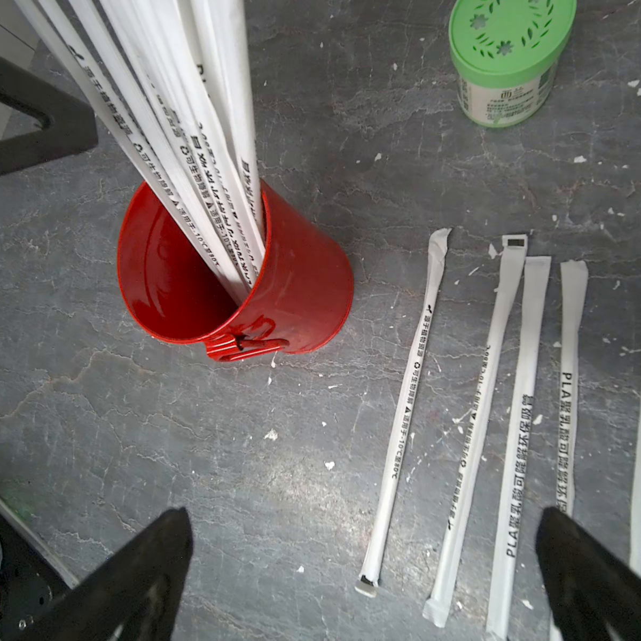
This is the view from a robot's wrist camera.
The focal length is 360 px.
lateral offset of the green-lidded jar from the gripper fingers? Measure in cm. 7.7 cm to the right
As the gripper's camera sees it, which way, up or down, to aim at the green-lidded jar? up
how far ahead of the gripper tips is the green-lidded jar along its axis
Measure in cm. 19.0 cm
